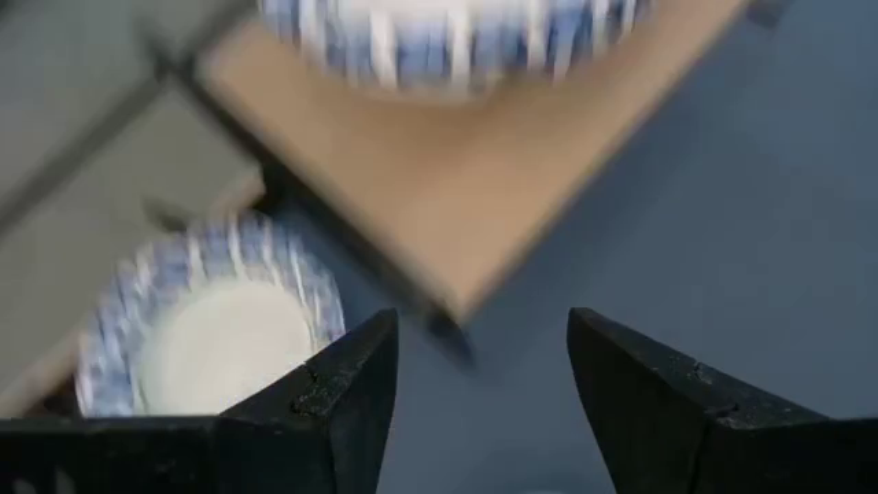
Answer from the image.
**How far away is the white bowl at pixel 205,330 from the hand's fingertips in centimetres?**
The gap is 31.9 cm.

